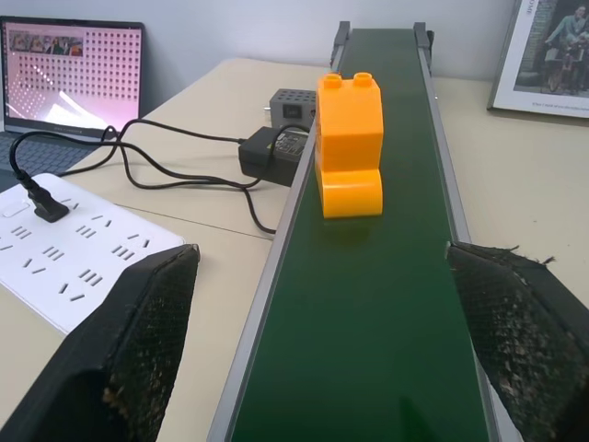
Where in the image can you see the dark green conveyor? [377, 304]
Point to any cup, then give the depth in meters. no cup in this image
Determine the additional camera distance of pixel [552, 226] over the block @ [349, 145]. approx. 0.095 m
